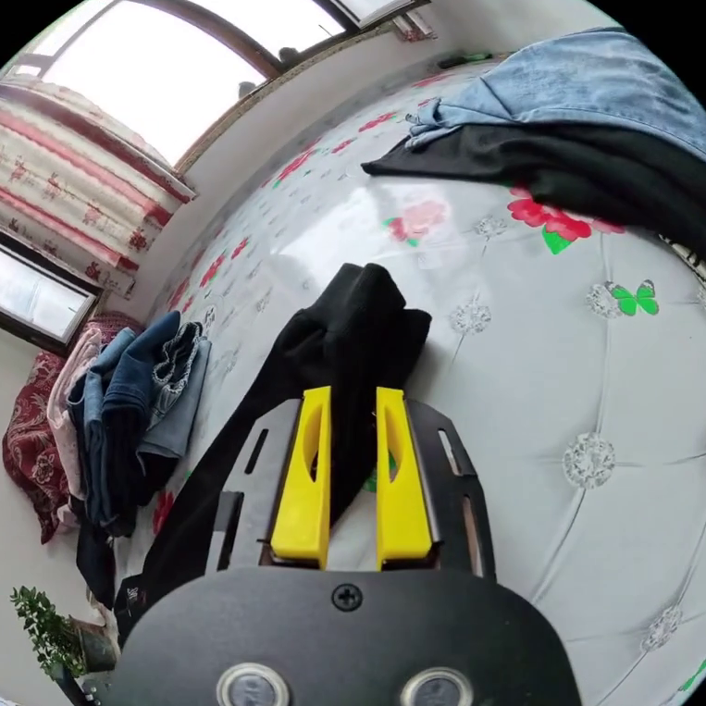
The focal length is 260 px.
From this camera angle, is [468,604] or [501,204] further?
[501,204]

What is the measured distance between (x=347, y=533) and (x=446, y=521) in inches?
5.38

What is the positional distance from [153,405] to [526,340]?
469mm

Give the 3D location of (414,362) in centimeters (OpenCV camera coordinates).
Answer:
(4.8, 0.6, 19.7)

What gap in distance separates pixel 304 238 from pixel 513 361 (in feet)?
1.313

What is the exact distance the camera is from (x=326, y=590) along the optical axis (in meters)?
0.038

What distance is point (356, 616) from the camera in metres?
0.033

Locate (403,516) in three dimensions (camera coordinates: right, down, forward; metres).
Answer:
(0.015, 0.044, 0.061)

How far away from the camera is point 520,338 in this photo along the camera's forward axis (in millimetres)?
165

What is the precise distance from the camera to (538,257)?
18.4 centimetres

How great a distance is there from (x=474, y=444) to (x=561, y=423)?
58 millimetres

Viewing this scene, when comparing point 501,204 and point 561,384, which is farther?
point 501,204

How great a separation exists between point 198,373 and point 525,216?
0.524m

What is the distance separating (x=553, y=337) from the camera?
15.1 centimetres

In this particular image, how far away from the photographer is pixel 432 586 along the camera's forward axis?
0.039m

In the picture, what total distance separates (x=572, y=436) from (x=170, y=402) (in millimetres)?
478

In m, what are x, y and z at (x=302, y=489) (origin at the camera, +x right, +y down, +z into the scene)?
(-0.015, 0.040, 0.068)

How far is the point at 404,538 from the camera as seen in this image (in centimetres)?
5.5

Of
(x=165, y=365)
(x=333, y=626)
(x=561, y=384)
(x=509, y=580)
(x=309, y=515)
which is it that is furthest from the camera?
(x=165, y=365)

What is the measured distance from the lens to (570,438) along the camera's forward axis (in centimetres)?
11.7

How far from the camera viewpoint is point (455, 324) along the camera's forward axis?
200 millimetres

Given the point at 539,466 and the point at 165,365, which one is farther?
the point at 165,365

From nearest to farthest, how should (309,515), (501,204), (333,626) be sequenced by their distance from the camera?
1. (333,626)
2. (309,515)
3. (501,204)
